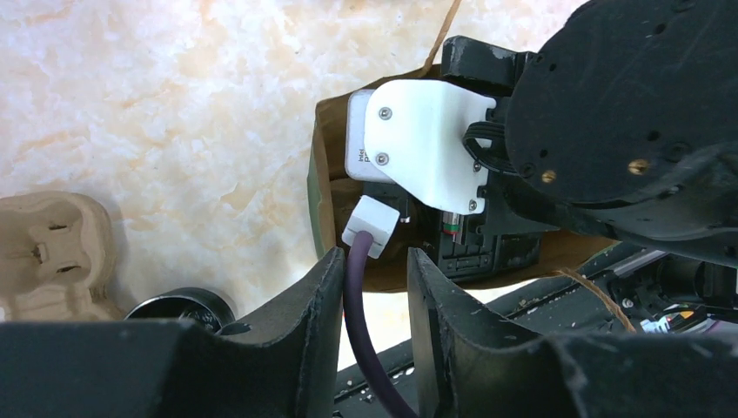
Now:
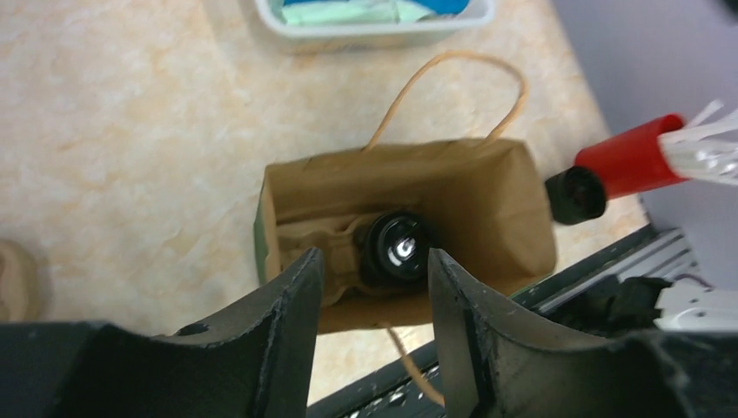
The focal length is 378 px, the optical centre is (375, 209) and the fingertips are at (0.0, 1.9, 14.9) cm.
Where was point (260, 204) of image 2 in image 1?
[311, 157]
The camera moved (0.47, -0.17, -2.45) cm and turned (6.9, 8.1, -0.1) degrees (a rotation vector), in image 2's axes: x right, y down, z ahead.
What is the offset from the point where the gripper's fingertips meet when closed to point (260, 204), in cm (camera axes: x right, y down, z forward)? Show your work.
In image 1: (311, 157)
Lens distortion: small
Corrected for the turn = (311, 157) rotated by (-6.9, -8.1, 0.1) degrees = (255, 202)
Parallax in x = 255 − 260 = -5 px, too small to triangulate
Depth by eye ≈ 27.5 cm
Right of the camera = (x − centre x) × depth ÷ focal length = (260 − 375) × 27.5 ÷ 378 = -8.4 cm
Down from the camera = (y − centre y) × depth ÷ focal length = (204 − 209) × 27.5 ÷ 378 = -0.4 cm
Offset = (right, down, depth) − fingertips = (-8.4, -0.4, 27.5) − (0.0, 1.9, 14.9) = (-8.4, -2.3, 12.6) cm
Would the fingertips close on that exact spot? no
